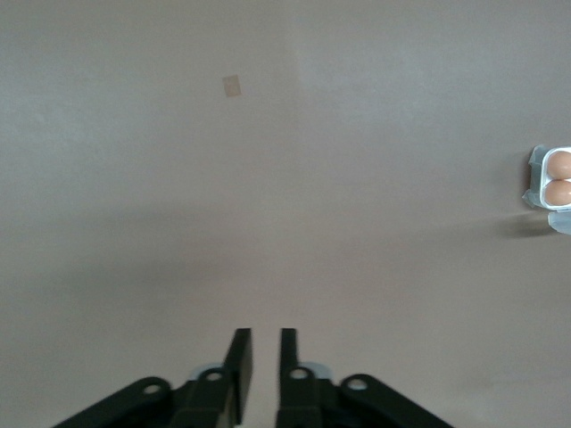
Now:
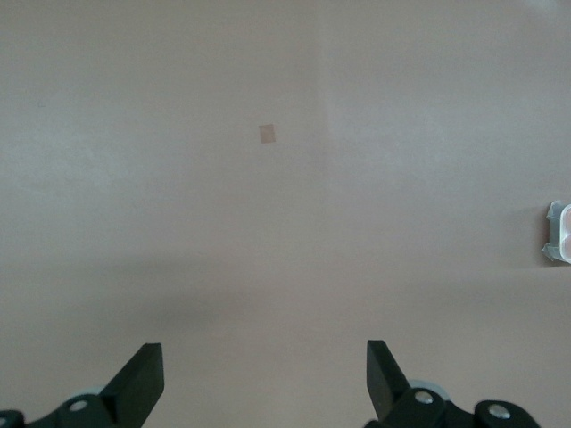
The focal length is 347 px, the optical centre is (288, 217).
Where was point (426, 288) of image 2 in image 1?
[404, 241]
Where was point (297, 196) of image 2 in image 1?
[268, 153]
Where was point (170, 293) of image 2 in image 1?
[145, 260]
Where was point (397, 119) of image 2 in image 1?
[372, 62]
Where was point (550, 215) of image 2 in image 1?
[532, 160]
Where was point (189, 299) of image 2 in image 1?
[165, 264]
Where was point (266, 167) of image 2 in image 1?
[233, 123]
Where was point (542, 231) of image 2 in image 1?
[523, 177]
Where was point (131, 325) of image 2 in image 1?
[109, 294]
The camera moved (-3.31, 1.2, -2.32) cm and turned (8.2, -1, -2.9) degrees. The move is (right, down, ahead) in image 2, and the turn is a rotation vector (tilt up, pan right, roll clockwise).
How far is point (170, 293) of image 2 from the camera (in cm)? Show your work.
In image 1: (145, 260)
Lens distortion: small
With the camera's turn undone = (145, 260) rotated by (-8.2, 1, 2.9) degrees = (145, 304)
Disparity in x = 145 - 170 = -25 px
Pixels from centre = 145 - 288 = -143 px
Depth = (focal length * move right - pixels from centre * move ahead) / disparity = (347 * (-3.31) - (-143) * (-2.32)) / (-25) = (-1148.57 - 331.76) / (-25) = -1480.33 / (-25) = 59.2 cm
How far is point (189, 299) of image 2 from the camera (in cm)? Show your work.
In image 1: (165, 264)
Lens distortion: small
With the camera's turn undone = (165, 264) rotated by (-8.2, 1, 2.9) degrees = (165, 309)
Disparity in x = 165 - 189 = -24 px
Pixels from centre = 165 - 288 = -123 px
Depth = (focal length * move right - pixels from centre * move ahead) / disparity = (347 * (-3.31) - (-123) * (-2.32)) / (-24) = (-1148.57 - 285.36) / (-24) = -1433.93 / (-24) = 59.7 cm
